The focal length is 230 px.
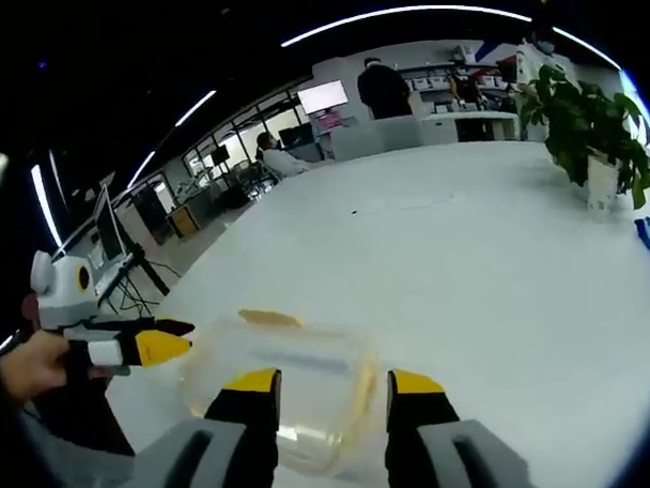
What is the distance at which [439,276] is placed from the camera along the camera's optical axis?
0.820 feet

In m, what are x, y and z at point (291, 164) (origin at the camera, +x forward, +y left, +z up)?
(2.205, 0.348, 0.825)

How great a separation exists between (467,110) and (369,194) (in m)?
3.83

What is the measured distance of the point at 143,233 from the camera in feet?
14.23

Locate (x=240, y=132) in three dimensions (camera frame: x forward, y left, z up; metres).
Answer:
(5.159, 2.252, 3.005)

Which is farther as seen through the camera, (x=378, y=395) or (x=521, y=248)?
(x=521, y=248)

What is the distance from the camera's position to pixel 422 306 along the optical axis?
223 millimetres

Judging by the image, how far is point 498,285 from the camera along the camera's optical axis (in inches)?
7.87

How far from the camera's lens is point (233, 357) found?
0.808 ft

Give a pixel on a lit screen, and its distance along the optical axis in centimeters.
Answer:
(323, 96), 245.8 centimeters

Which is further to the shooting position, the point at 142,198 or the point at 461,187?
the point at 142,198

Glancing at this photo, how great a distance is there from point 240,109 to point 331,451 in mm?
6332

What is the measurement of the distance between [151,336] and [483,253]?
0.38 metres

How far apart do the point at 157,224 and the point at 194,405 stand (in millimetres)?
6161

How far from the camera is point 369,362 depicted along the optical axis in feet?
0.63

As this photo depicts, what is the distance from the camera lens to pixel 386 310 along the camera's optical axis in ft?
0.78

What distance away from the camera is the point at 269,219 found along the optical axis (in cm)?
65.9

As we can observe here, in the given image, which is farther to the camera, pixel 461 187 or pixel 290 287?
pixel 461 187
